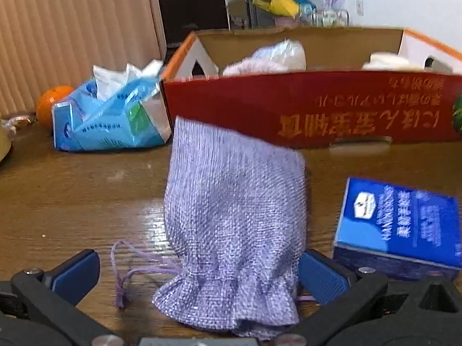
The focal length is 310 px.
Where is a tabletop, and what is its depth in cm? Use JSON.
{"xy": [34, 197], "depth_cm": 25.6}
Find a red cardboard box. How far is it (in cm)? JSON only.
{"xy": [328, 109], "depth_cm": 22.9}
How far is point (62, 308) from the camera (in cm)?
7.1
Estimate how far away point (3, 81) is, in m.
0.393
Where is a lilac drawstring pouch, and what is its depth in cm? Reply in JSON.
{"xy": [235, 225], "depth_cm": 15.5}
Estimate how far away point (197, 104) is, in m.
0.238
